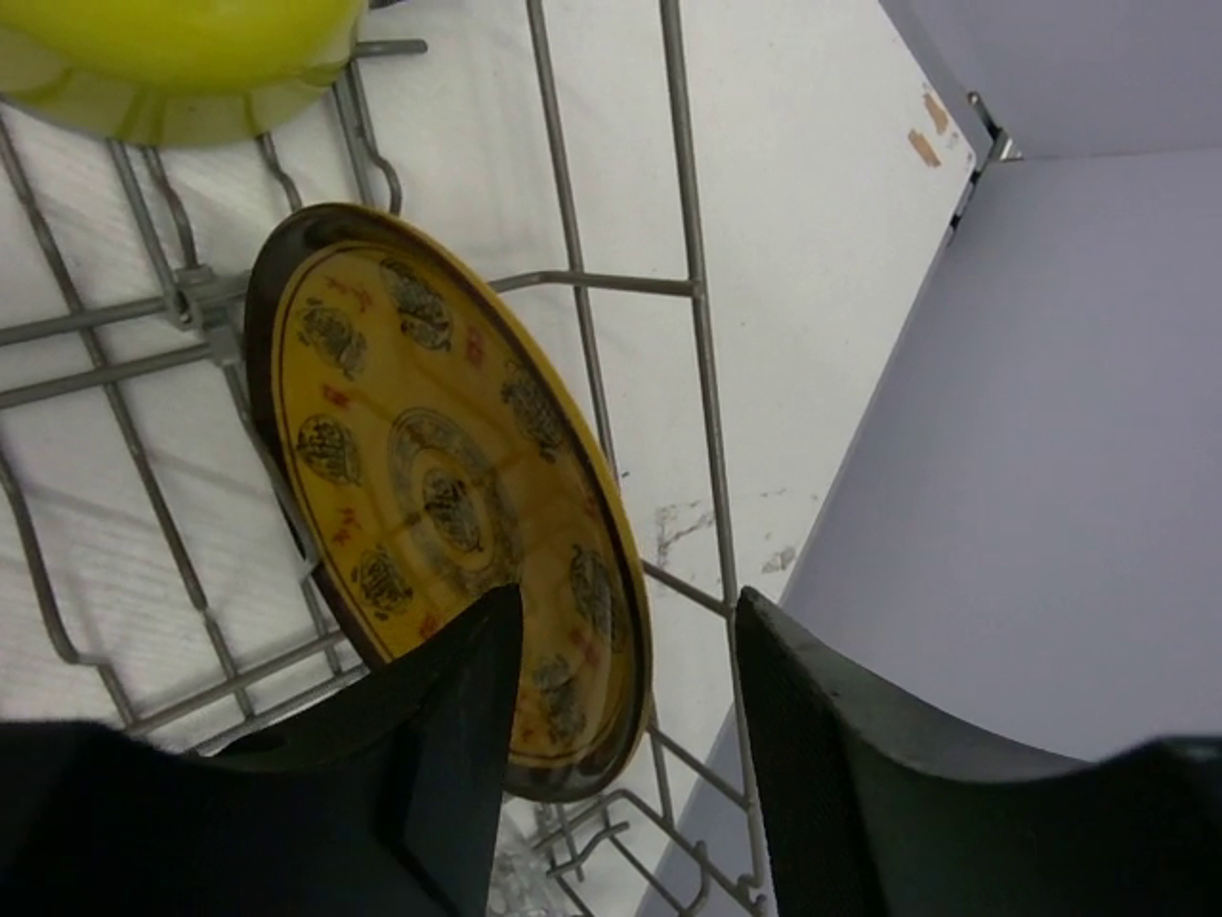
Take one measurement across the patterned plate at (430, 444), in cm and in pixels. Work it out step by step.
Real span: about 14.1 cm
Edge pixels: (306, 211), (595, 790)
Apparent span = sqrt((595 - 306)^2 + (790 - 211)^2) = 647 px
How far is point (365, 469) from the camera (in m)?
0.21
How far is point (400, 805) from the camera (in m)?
0.07
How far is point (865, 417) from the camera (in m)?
0.44
